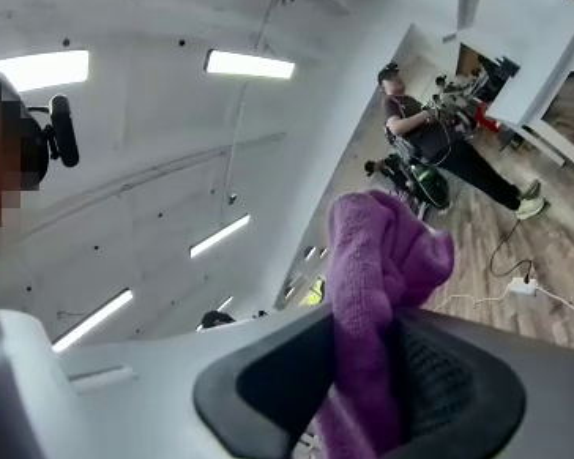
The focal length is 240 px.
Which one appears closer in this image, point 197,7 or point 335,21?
point 197,7

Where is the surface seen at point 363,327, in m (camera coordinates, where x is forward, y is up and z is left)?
(0.092, -0.040, -0.029)

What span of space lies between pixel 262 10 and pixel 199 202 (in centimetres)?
313.2

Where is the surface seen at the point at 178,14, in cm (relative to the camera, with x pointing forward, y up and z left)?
(164.4, 176.8, 110.1)

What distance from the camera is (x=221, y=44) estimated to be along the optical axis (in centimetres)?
216.6

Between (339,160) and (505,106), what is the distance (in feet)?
10.86

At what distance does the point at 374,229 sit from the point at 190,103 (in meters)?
3.13

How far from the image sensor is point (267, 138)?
13.588ft

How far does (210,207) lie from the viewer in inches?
182.69

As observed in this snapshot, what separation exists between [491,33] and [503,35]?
0.21 meters

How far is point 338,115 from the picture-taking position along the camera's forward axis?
11.914 feet

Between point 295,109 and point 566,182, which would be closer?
point 566,182

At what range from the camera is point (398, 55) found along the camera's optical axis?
2.75 metres

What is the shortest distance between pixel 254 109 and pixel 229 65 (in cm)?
152.6

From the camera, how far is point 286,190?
16.426ft

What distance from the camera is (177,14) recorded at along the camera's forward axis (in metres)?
1.63

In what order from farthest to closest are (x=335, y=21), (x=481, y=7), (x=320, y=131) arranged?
(x=320, y=131) → (x=335, y=21) → (x=481, y=7)

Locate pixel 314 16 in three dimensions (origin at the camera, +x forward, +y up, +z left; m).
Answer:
(2.458, 2.788, -0.170)

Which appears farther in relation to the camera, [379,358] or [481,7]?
[481,7]

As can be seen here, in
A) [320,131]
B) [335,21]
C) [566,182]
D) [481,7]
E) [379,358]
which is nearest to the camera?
[379,358]

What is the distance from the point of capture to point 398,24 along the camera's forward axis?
2378mm

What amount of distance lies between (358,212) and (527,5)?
7.523 feet

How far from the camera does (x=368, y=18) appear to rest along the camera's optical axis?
2.56m
